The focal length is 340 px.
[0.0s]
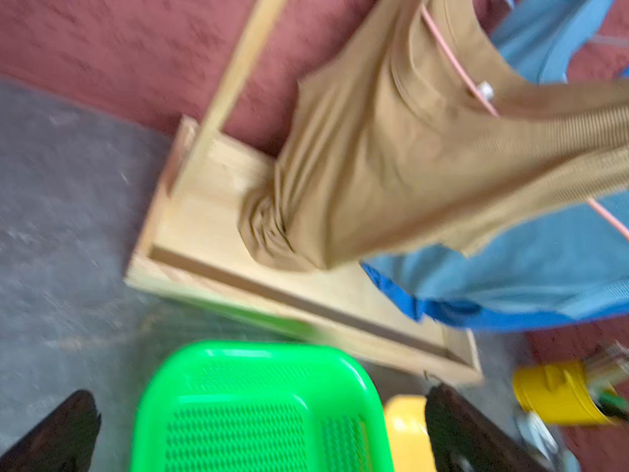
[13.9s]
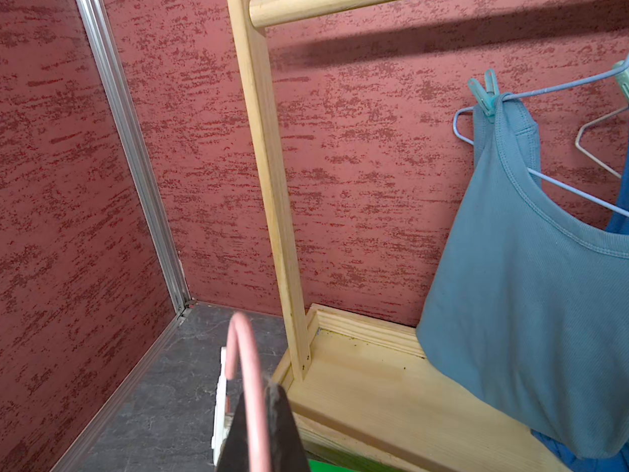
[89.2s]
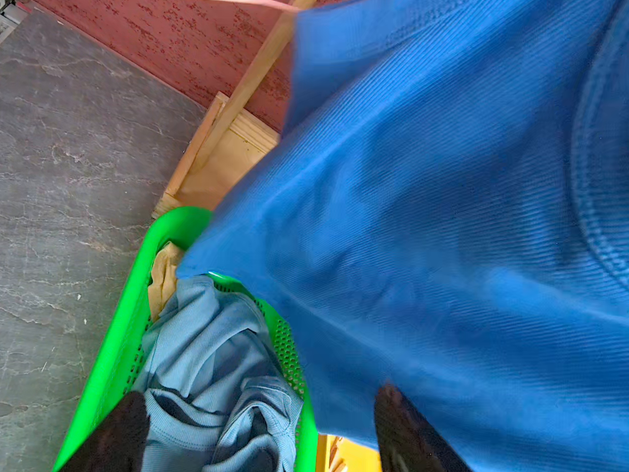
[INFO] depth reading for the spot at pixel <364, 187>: 18 centimetres.
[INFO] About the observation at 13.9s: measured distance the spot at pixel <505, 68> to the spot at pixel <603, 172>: 18 centimetres.
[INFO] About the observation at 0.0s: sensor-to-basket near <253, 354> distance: 35 centimetres.
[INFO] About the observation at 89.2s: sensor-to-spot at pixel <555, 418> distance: 16 centimetres.
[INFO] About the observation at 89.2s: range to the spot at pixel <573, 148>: 11 centimetres.
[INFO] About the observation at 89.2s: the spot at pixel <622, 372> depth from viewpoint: 14 centimetres.
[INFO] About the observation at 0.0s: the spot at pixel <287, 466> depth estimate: 41 centimetres.
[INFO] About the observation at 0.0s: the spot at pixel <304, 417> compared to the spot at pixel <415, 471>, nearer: The spot at pixel <304, 417>.
